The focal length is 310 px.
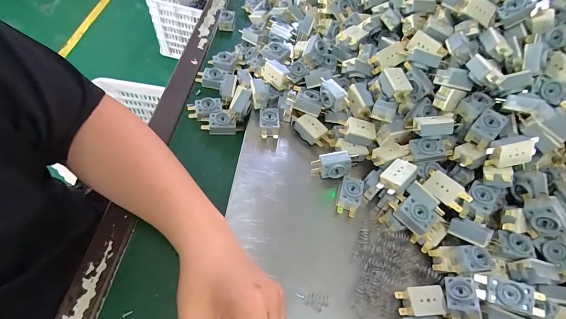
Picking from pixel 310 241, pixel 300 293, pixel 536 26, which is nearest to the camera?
pixel 300 293

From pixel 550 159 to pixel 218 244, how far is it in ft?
1.252

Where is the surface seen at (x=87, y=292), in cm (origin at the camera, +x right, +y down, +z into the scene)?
(-19.9, 13.5, 31.1)

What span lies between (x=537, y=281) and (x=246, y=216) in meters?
0.305

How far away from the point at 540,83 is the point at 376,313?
328 millimetres

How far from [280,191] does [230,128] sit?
0.415 ft

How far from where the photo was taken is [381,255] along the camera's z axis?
33.5cm

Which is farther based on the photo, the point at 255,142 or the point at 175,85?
the point at 175,85

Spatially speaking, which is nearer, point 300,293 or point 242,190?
point 300,293

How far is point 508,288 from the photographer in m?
0.296

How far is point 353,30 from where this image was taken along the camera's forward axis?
435mm

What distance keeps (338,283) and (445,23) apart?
1.223 ft

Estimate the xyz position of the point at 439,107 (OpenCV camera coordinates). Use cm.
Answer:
(19.1, -6.4, 37.3)

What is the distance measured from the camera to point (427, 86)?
1.265 ft

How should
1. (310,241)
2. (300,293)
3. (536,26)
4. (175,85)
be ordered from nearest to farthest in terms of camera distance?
(300,293) < (310,241) < (536,26) < (175,85)

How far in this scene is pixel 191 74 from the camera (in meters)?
0.587

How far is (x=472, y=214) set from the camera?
33.3cm

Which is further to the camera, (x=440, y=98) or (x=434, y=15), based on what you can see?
(x=434, y=15)

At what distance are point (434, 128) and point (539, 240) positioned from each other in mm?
163

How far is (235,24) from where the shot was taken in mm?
569

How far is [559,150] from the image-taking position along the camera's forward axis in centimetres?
34.8

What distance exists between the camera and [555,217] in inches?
11.94

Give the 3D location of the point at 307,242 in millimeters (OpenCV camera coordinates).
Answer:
(27, 94, 343)
